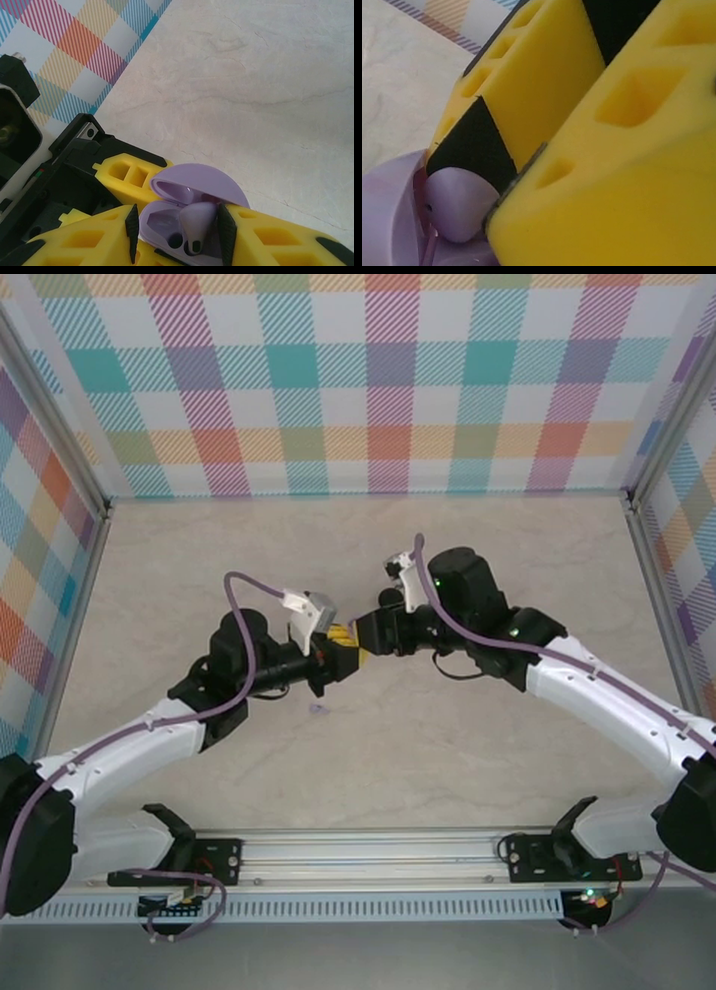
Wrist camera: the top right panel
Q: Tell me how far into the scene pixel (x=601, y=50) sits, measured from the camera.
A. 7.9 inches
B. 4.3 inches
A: B.
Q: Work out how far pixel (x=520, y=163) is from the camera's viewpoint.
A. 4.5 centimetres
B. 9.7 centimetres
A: B.
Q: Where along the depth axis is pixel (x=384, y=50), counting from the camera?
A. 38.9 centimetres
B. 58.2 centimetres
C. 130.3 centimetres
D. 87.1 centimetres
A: B.
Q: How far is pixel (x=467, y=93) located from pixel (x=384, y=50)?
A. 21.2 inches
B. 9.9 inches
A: A.
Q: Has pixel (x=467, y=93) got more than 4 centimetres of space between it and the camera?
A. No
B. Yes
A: B.
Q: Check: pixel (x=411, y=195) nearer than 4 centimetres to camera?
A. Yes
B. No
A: B.
